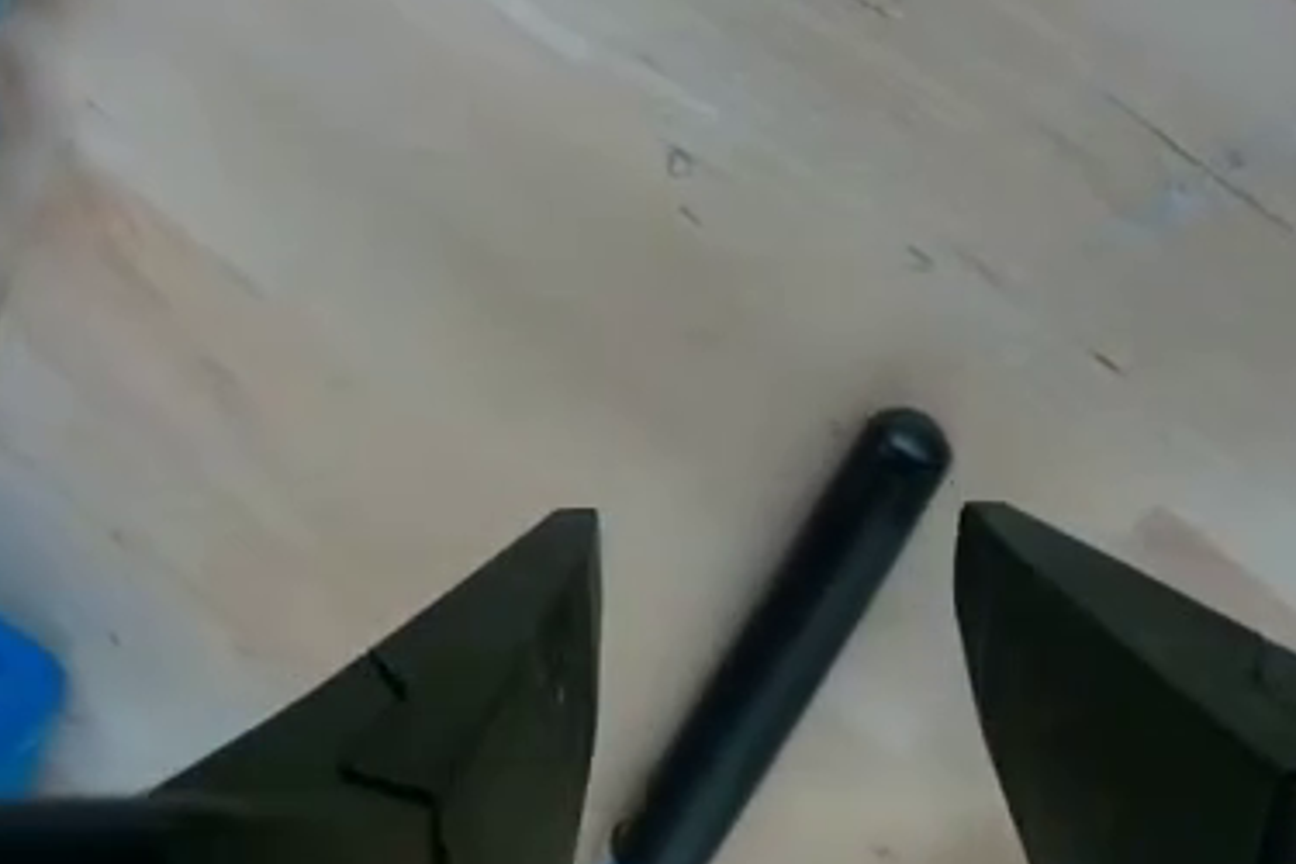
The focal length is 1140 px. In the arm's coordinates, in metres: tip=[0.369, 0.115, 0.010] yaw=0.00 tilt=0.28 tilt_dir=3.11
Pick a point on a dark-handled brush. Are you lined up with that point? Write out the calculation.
Dark-handled brush: at (772, 675)
Spot straight below the gripper: (817, 535)
Gap right in the image ≈ -0.004 m
Gap up in the image ≈ -0.017 m
Image right, in the arm's axes = (cos(yaw), sin(yaw)) = (cos(0.00), sin(0.00)) = (1.000, 0.000)
Image up, in the arm's axes = (-sin(yaw), cos(yaw)) = (0.000, 1.000)
Move = gap right · image right + gap up · image up = -0.004 · (1.000, 0.000) + (-0.017) · (0.000, 1.000) = (-0.004, -0.017) m
New position = tip + move = (0.369, 0.115) + (-0.004, -0.017) = (0.365, 0.098) m
Length of the move = √((-0.004)² + (-0.017)²) = 0.017 m
Lined up (within 0.02 m)? 0.017 < 0.02, so yes
